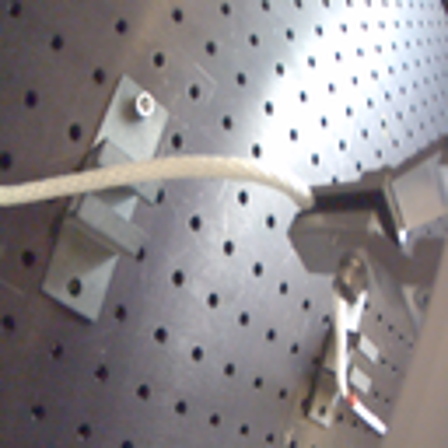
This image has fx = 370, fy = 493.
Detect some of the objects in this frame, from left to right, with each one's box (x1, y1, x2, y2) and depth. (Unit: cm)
white cable connector: [0, 154, 315, 210]; 12.9 cm
gray metal bracket: [42, 77, 168, 322]; 13.7 cm
silver screw: [136, 91, 154, 119]; 17.2 cm
gray metal bracket: [308, 329, 378, 427]; 25.3 cm

